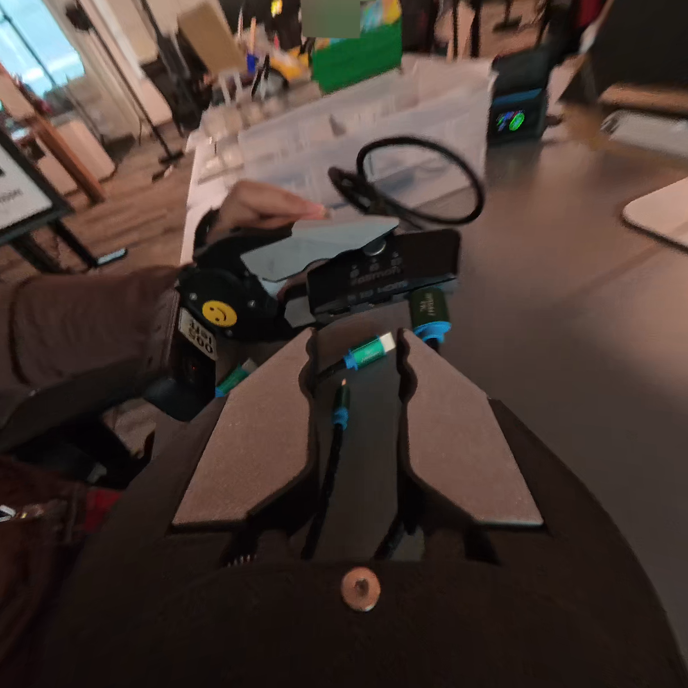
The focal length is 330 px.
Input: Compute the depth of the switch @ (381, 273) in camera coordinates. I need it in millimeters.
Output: 196 millimeters.
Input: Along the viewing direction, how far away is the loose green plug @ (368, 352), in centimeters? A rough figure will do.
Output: 26 centimeters.
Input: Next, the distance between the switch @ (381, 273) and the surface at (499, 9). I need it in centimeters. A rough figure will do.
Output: 647 centimeters.
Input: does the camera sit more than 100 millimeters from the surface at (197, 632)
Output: No.
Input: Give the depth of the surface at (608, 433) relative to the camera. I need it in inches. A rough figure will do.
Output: 7 inches.
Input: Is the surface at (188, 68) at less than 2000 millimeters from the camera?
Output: No.
